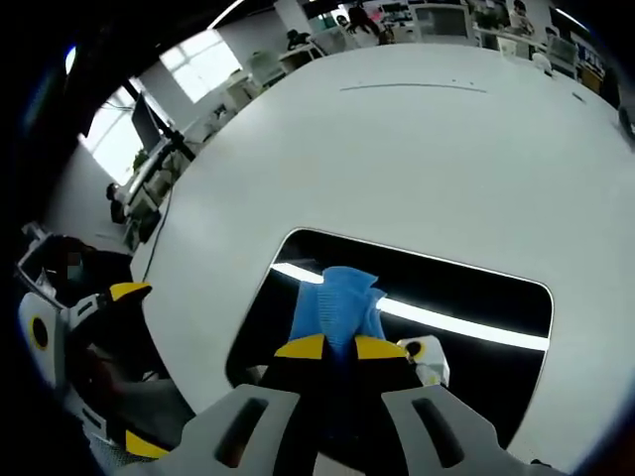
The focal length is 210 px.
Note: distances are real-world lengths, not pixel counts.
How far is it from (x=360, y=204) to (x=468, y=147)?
5.58 inches

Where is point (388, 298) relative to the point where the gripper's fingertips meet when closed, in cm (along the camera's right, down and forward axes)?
(2.8, -1.8, 0.5)

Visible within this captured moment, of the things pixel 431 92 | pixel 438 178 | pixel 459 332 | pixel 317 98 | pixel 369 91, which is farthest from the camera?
pixel 317 98

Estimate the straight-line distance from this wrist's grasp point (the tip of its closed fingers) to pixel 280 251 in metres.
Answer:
0.095

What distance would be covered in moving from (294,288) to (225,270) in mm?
101

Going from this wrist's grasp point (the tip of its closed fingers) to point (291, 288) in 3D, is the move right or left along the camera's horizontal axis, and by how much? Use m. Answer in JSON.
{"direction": "left", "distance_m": 0.042}

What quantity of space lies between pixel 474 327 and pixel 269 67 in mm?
3862

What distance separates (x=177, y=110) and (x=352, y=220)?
5266mm

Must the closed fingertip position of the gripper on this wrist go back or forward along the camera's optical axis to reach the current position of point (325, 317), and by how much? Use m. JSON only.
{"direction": "back", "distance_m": 0.021}

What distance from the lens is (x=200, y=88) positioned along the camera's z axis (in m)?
3.095

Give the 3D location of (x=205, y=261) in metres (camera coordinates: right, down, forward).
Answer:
(-0.159, 0.023, 0.237)

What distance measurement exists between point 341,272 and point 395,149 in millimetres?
163

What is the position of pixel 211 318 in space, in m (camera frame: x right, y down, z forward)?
(-0.124, 0.080, 0.188)

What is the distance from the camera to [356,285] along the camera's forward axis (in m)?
0.117

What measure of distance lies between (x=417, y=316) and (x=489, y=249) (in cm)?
7.6

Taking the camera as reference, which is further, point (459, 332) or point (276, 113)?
point (276, 113)

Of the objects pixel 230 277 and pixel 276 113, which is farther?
pixel 276 113

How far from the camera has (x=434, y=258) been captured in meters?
0.133

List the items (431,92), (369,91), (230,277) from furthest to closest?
(369,91), (431,92), (230,277)

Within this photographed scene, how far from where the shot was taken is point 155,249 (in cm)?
34.3

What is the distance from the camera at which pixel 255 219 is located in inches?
9.24

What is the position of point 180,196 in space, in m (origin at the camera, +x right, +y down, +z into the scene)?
(-0.365, -0.115, 0.411)

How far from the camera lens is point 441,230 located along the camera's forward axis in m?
0.146

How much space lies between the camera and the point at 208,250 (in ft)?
0.805

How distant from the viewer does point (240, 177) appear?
30.7cm

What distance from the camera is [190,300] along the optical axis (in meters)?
0.215

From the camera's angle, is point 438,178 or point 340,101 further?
point 340,101
